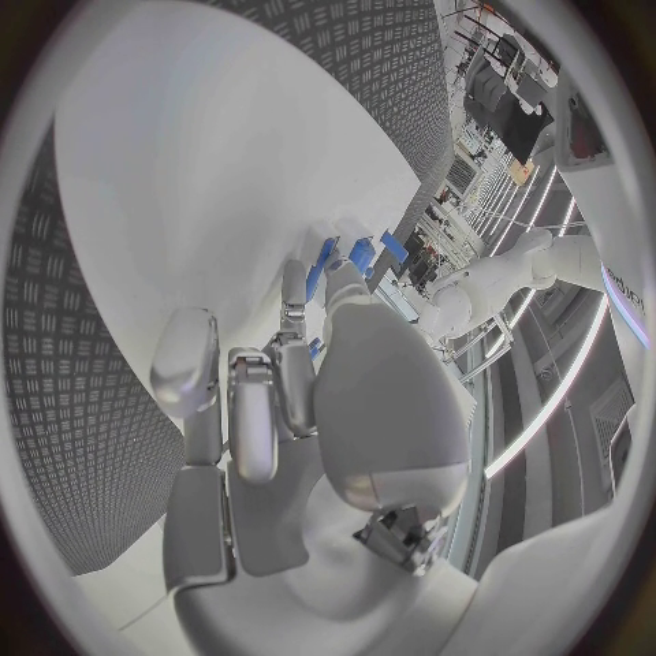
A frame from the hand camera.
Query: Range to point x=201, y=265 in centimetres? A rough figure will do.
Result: It's about 6 centimeters away.
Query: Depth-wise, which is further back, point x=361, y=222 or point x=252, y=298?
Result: Point x=361, y=222, by depth.
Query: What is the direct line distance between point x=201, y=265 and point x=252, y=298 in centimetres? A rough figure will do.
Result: My estimate is 4 centimeters.
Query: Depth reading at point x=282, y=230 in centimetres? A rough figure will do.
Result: Somewhere near 9 centimeters.
